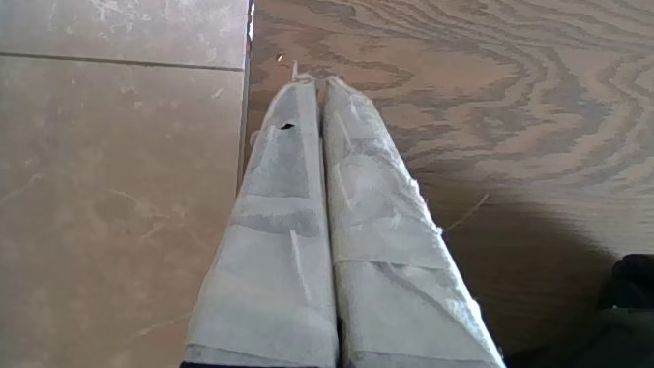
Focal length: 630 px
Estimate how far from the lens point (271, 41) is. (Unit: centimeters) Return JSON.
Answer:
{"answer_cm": 56.8}
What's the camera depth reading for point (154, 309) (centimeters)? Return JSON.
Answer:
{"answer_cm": 58.7}
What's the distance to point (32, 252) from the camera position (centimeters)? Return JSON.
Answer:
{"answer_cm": 57.1}
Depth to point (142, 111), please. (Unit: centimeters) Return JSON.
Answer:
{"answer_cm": 56.3}
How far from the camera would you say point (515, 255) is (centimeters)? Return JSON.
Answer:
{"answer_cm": 61.9}
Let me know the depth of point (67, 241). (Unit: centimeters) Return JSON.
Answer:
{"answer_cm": 57.2}
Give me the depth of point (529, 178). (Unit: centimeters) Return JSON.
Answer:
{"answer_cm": 60.8}
